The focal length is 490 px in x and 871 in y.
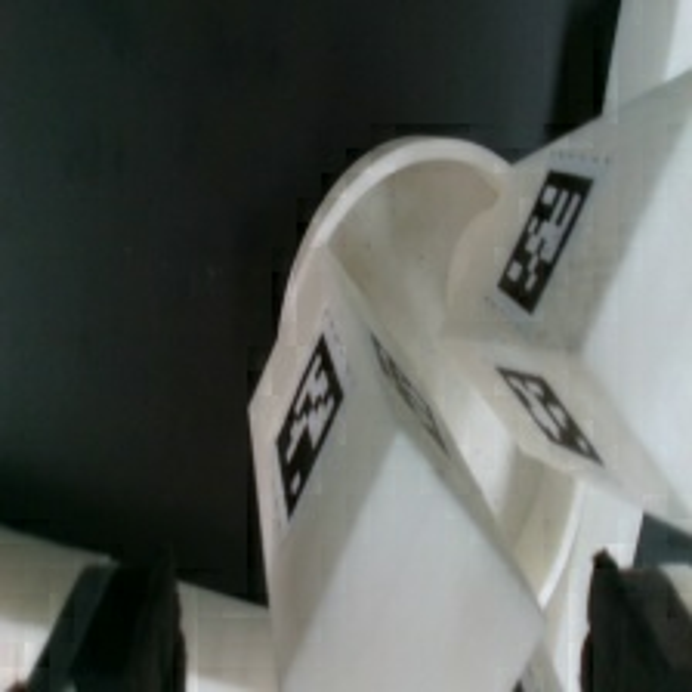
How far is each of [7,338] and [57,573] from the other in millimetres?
49

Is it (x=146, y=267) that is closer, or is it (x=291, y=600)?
(x=291, y=600)

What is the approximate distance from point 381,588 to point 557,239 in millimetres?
58

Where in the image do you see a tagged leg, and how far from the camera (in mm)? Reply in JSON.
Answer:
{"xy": [573, 233], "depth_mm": 102}

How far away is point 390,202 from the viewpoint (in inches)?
6.35

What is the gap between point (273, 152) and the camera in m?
0.168

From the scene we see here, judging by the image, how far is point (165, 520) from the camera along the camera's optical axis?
0.596 feet

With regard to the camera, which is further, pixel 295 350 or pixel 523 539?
pixel 523 539

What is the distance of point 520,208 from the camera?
12.9cm

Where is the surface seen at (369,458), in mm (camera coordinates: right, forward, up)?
(3, 87, -12)

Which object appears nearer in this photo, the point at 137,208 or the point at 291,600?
the point at 291,600

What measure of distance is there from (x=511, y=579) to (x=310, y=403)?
0.049 meters

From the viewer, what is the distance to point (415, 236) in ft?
0.537

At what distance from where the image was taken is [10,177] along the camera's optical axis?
0.164 meters

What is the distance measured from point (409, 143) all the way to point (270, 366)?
0.054 metres

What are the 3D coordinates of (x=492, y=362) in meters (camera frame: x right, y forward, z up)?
(0.036, 0.125, -0.003)

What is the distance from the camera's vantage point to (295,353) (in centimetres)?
13.0

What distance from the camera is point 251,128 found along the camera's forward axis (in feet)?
0.547
